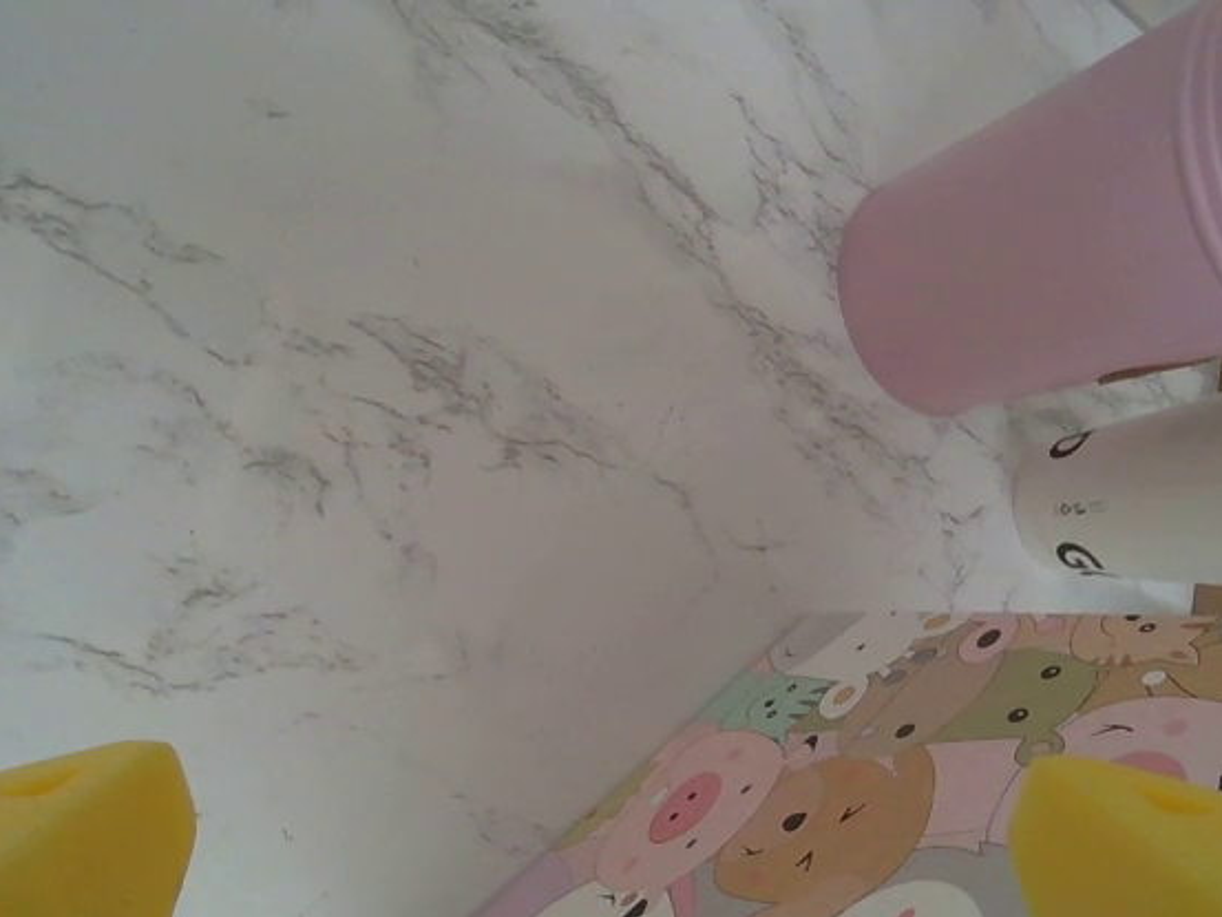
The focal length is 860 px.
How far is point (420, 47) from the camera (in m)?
0.283
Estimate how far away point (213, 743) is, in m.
0.240
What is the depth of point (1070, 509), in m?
0.371
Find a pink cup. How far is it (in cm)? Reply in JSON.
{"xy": [1114, 230], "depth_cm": 26.2}
